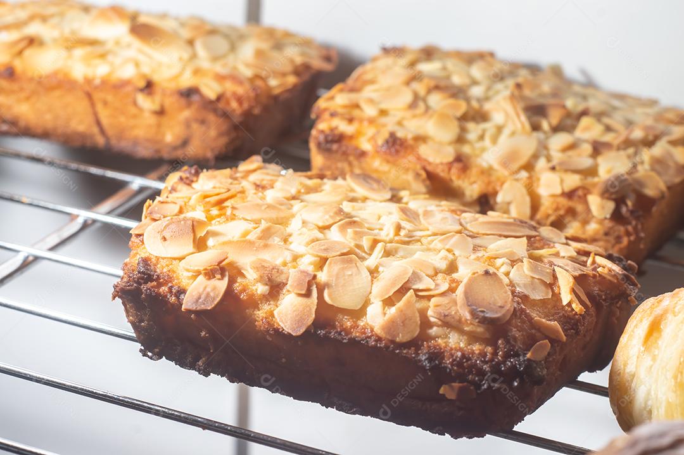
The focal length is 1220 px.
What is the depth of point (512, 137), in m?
0.41
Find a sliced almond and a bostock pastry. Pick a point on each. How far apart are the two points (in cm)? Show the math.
Sliced almond: at (500, 228), depth ≈ 36.3 cm
Bostock pastry: at (368, 298), depth ≈ 32.5 cm
Gap across the image ≈ 4.4 cm
Depth gap = 36.3 - 32.5 = 3.8 cm
Straight-line distance = √(gap across the image² + depth gap²) = √(4.4² + 3.8²) = 5.8 cm
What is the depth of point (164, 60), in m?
0.46
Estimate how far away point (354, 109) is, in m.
0.43
